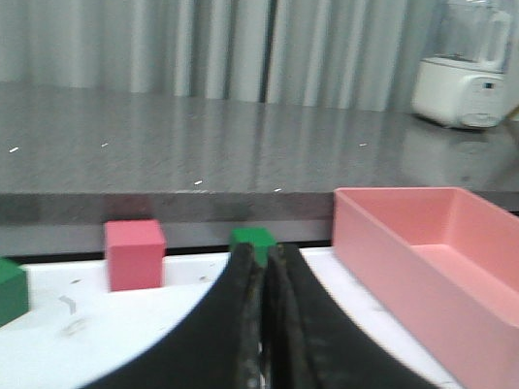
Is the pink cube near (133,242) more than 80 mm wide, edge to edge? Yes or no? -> no
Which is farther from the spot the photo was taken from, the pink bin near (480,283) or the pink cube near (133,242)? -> pink bin
